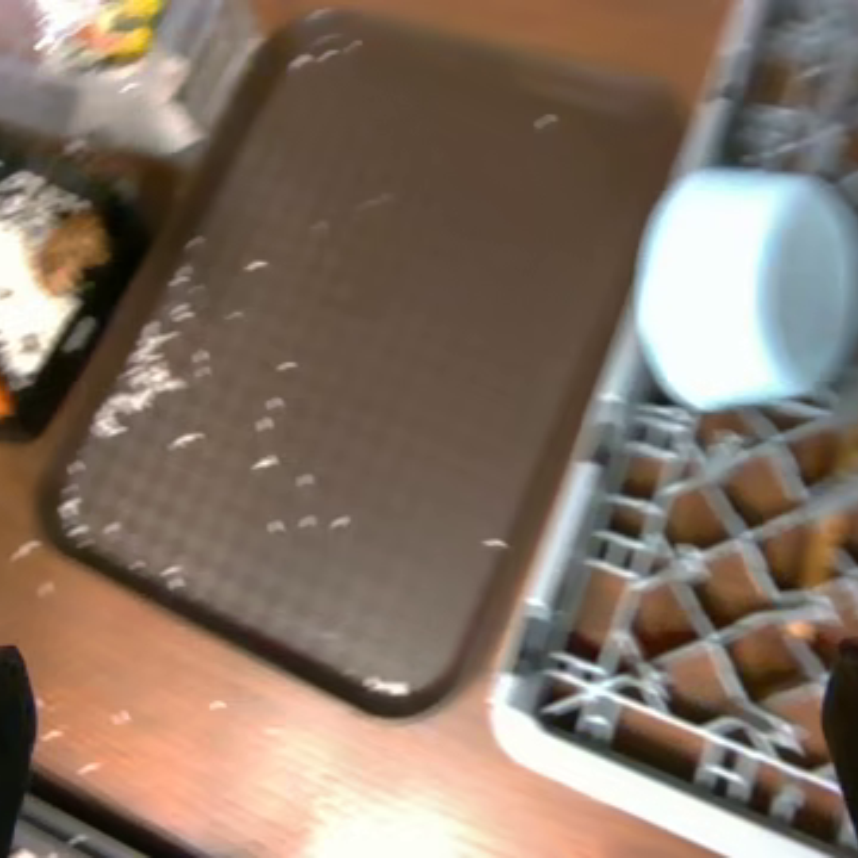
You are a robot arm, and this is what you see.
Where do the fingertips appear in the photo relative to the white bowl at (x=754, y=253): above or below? below
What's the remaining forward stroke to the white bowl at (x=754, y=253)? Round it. around 25 cm
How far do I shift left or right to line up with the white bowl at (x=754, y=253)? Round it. right by 13 cm
